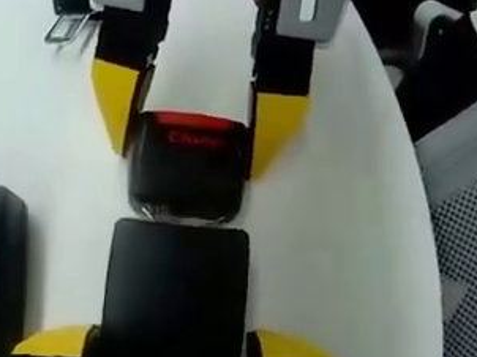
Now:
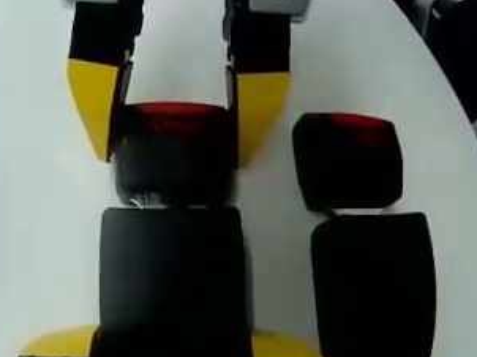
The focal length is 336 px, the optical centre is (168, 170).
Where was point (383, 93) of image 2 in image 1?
hidden
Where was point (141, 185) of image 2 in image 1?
moved
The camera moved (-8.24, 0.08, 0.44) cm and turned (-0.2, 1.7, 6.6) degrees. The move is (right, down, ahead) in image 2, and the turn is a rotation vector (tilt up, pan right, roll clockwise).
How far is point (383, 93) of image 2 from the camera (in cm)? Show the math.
Same point in image 1: hidden, so can't triangulate
Depth by eye ≈ 18.8 cm
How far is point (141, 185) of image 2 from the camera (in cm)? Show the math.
Same point in image 1: it moved, so can't triangulate
Depth by eye ≈ 13.5 cm
